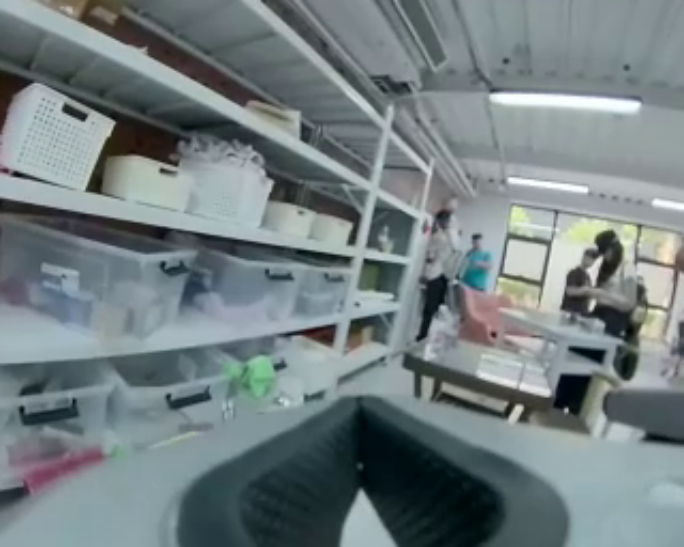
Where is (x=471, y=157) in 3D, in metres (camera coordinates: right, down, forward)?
(1.890, -1.679, 4.310)

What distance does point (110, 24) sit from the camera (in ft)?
2.456

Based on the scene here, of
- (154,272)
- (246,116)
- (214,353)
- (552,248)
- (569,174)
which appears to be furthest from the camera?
(552,248)

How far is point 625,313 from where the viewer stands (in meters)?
1.913

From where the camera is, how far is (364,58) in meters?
2.249

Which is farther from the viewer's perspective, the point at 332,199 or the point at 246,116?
the point at 332,199

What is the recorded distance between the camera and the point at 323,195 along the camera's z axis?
2542 mm

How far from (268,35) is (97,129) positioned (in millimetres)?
834

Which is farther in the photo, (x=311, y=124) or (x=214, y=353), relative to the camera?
(x=311, y=124)

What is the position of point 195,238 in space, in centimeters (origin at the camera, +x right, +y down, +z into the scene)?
(-71.9, -16.5, 150.0)

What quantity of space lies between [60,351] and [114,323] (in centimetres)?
17.4

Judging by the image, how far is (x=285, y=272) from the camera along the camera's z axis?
1.407 m

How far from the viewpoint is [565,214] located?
15.497 ft

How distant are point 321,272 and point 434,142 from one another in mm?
2851

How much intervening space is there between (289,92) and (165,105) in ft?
2.793

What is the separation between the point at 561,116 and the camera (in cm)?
281.0

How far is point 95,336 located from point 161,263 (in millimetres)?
300

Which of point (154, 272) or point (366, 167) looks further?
point (366, 167)

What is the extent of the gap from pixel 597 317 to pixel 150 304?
2809mm

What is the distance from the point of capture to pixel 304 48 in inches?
46.63

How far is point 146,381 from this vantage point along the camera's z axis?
4.149 feet

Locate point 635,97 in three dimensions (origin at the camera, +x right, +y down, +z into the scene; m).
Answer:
(2.152, -1.238, 1.638)

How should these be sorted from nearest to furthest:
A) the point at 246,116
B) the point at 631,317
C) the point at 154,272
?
1. the point at 154,272
2. the point at 246,116
3. the point at 631,317
